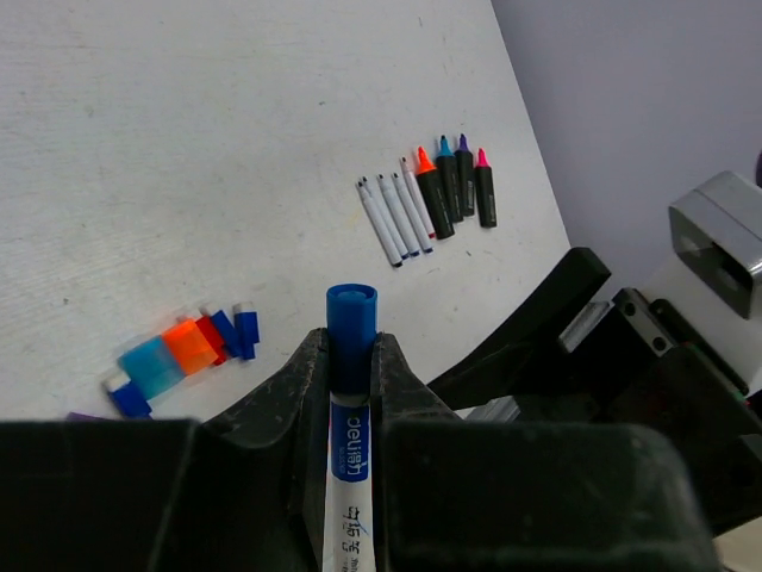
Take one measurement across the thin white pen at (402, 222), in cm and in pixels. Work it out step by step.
Physical size ≈ 8.7 cm
Edge pixels: (381, 174), (417, 255)
Size in pixels = sqrt((417 - 381)^2 + (255 - 174)^2) = 89 px
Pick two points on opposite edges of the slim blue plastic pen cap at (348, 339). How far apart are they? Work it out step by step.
Physical size ≈ 1.3 cm
Edge pixels: (329, 339), (374, 339)
Size in pixels = 374 - 329 = 45 px
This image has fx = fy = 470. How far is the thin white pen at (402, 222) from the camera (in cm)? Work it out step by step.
Depth = focal length * physical size / size in pixels = 470 * 8.7 / 89 = 45.9 cm
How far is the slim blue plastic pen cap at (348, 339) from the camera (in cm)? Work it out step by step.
Depth = focal length * physical size / size in pixels = 470 * 1.3 / 45 = 13.6 cm
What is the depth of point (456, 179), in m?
0.525
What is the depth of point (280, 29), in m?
0.400
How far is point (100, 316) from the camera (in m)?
0.273
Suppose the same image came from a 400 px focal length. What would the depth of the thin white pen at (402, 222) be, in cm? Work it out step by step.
Depth = focal length * physical size / size in pixels = 400 * 8.7 / 89 = 39.1 cm
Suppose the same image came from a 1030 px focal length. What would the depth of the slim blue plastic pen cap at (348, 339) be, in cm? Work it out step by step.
Depth = focal length * physical size / size in pixels = 1030 * 1.3 / 45 = 29.8 cm
